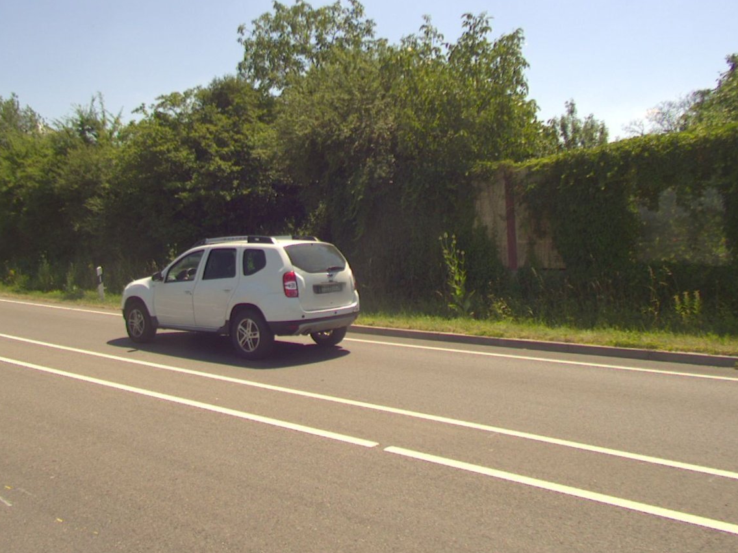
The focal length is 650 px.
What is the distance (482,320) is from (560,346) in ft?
7.72

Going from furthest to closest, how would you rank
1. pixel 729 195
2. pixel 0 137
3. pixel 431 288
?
pixel 0 137, pixel 729 195, pixel 431 288

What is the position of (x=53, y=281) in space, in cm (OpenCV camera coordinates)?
(-1203, 22, 2356)

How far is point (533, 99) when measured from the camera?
14.4m

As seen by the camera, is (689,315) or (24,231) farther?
(24,231)

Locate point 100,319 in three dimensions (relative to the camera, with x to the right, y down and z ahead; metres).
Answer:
(-5.80, 0.92, 13.49)

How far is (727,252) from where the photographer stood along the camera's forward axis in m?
11.5

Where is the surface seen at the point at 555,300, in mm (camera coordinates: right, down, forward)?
(3380, 410, 12478)

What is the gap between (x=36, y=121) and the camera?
41718 mm

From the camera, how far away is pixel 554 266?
12899 millimetres

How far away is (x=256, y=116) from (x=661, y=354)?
19.5 metres

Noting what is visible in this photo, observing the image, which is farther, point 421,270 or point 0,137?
point 0,137

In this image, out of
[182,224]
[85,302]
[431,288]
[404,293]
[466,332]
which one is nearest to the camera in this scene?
[404,293]

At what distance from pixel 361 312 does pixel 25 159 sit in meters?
33.2

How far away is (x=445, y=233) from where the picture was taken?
12.4 metres

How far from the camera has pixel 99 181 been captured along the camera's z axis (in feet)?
82.3

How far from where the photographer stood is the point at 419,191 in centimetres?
1436

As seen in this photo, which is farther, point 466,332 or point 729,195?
point 729,195

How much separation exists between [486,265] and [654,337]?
15.8 feet

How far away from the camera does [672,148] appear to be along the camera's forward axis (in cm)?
1152

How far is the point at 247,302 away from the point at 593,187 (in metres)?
6.97

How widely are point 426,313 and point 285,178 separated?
12.1m

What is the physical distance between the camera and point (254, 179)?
21.7 m
